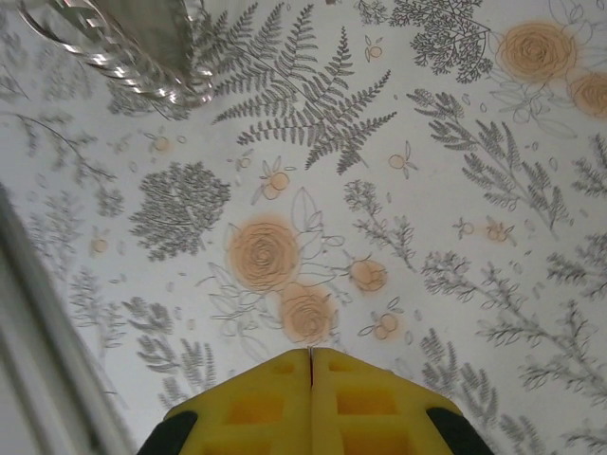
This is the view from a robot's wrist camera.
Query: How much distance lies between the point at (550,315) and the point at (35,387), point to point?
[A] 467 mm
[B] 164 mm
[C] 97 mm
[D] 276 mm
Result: D
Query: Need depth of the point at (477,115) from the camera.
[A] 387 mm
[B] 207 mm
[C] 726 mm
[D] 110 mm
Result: B
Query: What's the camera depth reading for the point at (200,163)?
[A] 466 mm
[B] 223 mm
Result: B
